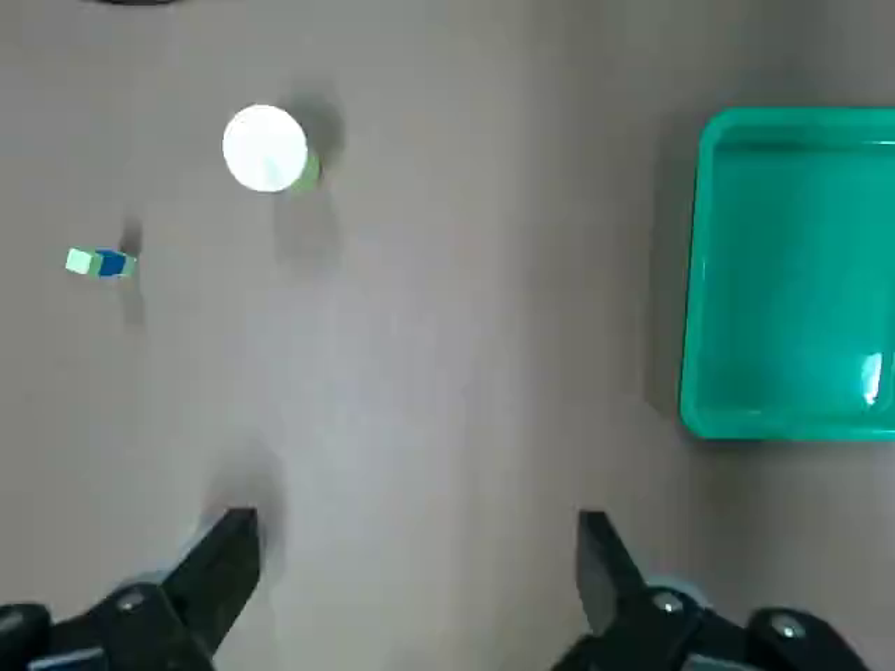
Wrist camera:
The off-center distance of the yellow-green cup near (266, 147) from the gripper centerline is 161 millimeters to the left.
In this image, the depth of the yellow-green cup near (266, 147) is roughly 481 millimeters.
